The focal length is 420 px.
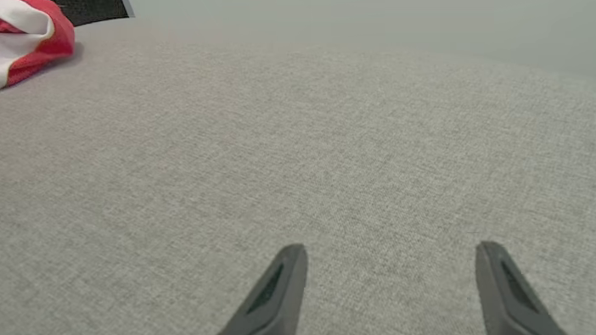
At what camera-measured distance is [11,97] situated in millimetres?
341

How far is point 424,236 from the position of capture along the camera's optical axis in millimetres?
150

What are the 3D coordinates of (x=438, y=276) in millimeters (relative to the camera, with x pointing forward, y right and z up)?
(134, 47, -37)

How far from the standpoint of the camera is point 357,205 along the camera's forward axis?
0.561ft

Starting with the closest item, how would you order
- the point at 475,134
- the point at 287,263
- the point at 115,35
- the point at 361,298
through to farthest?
the point at 287,263 < the point at 361,298 < the point at 475,134 < the point at 115,35

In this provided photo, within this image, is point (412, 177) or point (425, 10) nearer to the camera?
point (412, 177)

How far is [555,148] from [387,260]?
0.355 ft

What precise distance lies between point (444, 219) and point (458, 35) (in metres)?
0.51

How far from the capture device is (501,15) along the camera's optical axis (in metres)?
0.54

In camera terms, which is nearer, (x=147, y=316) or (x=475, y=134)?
(x=147, y=316)

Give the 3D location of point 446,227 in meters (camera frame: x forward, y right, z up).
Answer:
(0.152, 0.056, -0.023)

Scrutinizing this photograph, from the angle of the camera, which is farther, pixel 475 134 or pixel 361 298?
pixel 475 134

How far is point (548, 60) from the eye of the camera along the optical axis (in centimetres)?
52.8

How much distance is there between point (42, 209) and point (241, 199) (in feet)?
0.29

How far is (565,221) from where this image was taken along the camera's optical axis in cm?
14.3

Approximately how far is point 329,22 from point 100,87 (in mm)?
470

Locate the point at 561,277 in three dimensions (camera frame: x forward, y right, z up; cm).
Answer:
(12.3, 8.7, -3.6)

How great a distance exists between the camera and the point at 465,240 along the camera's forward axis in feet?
0.48

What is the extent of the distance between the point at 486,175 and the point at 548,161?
0.106 feet

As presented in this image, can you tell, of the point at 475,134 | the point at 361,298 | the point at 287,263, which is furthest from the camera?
the point at 475,134

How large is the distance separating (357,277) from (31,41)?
1.118ft

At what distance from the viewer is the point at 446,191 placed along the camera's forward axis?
0.17 meters

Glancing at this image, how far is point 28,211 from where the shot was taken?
0.21m
